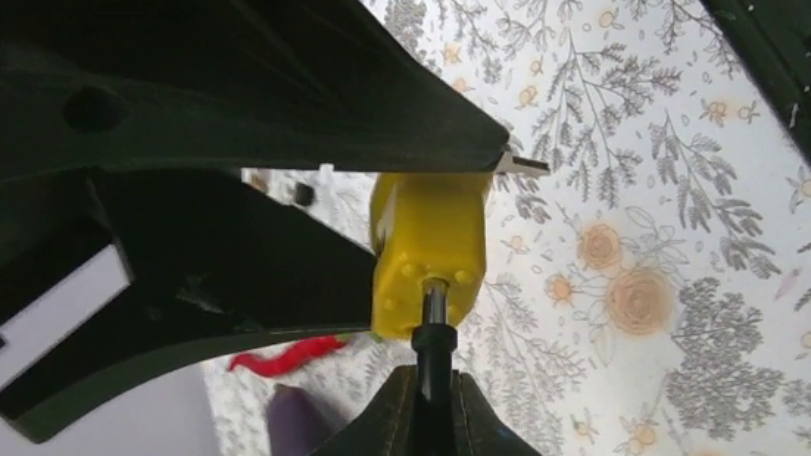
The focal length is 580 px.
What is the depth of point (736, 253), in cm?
29.8
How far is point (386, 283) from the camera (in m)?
0.137
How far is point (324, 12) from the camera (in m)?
0.127
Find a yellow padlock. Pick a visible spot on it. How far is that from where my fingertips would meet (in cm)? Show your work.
Where the fingertips would meet: pixel (435, 382), depth ≈ 14.9 cm
Yellow padlock: pixel (427, 218), depth ≈ 13.4 cm
Forward = object depth − fingertip depth = 13.4 − 14.9 = -1.5 cm
Right of the fingertips ≈ -0.2 cm
Down from the fingertips ≈ -4.0 cm
Total distance = √(forward² + right² + down²) = √((-1.5)² + (-0.2)² + (-4.0)²) = 4.3 cm
